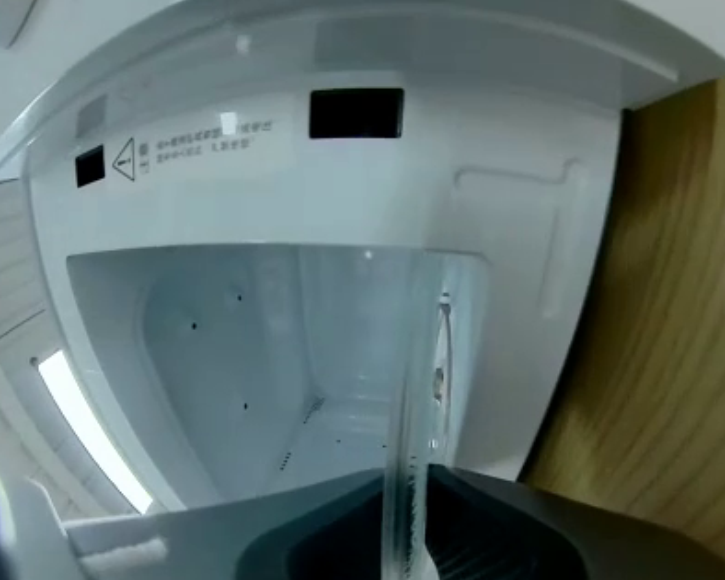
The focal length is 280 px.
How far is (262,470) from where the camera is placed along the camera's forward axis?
254 mm

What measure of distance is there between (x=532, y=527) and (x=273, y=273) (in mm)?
316

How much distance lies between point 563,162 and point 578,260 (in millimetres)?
24

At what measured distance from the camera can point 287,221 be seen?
72 millimetres

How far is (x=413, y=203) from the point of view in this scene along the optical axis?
0.209 feet

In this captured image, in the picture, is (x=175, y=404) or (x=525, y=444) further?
(x=175, y=404)

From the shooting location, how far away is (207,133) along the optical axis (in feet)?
0.225

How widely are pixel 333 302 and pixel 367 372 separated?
107 millimetres

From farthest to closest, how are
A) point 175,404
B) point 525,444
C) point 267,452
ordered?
point 267,452 → point 175,404 → point 525,444

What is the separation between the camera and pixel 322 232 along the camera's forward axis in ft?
0.231

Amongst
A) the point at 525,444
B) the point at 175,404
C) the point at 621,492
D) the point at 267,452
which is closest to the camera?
the point at 621,492

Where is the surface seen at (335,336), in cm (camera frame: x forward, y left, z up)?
(36.8, 3.6, -6.0)

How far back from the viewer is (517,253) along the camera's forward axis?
0.061 m

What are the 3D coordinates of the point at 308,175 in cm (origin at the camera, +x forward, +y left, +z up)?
(6.7, 1.3, 2.7)

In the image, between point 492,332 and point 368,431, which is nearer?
point 492,332

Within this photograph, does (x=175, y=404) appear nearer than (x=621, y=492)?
No

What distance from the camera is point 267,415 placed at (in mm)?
292

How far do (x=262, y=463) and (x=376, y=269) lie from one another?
25.1 cm

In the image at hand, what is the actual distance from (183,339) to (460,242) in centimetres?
20.3

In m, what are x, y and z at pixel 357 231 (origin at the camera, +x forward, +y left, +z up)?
(0.069, 0.001, 0.014)

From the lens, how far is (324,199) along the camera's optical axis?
0.068m

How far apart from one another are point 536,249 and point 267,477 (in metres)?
0.323

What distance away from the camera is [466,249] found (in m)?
0.064
